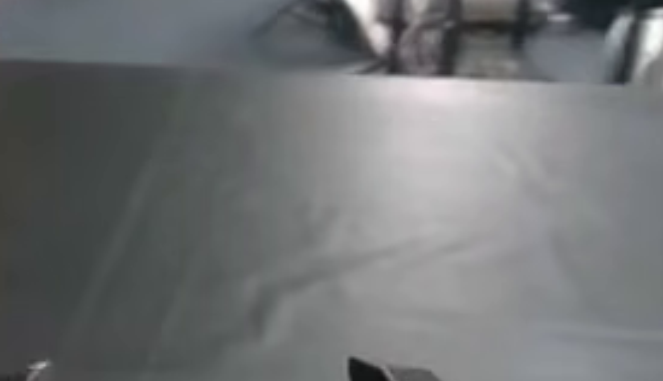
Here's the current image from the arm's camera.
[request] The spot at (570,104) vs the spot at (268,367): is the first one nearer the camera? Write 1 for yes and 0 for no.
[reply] 0
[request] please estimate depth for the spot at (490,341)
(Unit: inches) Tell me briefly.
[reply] Approximately 15.5 inches.
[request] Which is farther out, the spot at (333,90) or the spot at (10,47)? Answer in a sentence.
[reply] The spot at (10,47) is further away.
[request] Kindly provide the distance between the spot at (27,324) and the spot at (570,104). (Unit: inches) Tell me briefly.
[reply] Close to 18.0 inches.
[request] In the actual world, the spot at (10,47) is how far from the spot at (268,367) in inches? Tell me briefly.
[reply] ~131.6 inches
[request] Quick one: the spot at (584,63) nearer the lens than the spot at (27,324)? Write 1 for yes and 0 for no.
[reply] 0
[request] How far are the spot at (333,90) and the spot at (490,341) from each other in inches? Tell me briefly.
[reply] approx 12.6 inches
